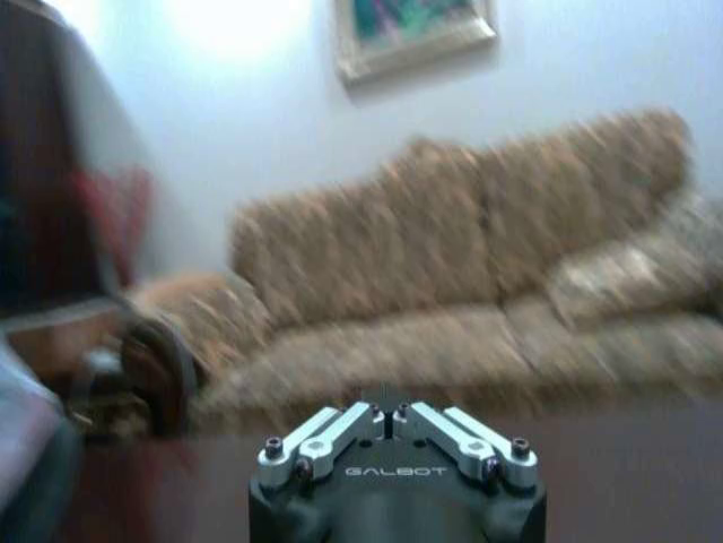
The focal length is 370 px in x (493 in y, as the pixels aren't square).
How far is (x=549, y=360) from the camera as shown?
1.009m

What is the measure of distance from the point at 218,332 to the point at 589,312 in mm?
1337

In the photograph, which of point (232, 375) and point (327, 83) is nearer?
point (232, 375)

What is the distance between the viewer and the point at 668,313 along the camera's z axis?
3.381 feet

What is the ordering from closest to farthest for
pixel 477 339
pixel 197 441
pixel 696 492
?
pixel 696 492
pixel 197 441
pixel 477 339

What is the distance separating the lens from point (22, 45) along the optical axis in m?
2.127

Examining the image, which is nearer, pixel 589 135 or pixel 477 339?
pixel 477 339

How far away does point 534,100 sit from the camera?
179.8 centimetres

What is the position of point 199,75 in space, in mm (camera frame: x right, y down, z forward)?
(-990, -916, 2187)

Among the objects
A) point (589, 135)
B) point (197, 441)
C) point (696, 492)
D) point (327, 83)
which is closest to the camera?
point (696, 492)

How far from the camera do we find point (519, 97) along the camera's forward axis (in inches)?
71.45

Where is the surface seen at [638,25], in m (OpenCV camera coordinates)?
(1.259, -0.873, 1.669)

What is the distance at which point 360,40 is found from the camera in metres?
1.963

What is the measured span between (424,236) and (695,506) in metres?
1.267

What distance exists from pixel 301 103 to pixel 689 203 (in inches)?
70.34

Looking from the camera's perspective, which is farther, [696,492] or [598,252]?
[598,252]

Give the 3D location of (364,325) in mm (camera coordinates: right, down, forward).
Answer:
(-1, 154, 1648)

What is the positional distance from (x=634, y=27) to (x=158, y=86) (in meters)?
2.581

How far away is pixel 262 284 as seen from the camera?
5.984 feet

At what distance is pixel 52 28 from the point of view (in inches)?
90.28

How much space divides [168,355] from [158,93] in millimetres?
1522

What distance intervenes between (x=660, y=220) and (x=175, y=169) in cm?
249.7

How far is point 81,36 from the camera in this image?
2.342m
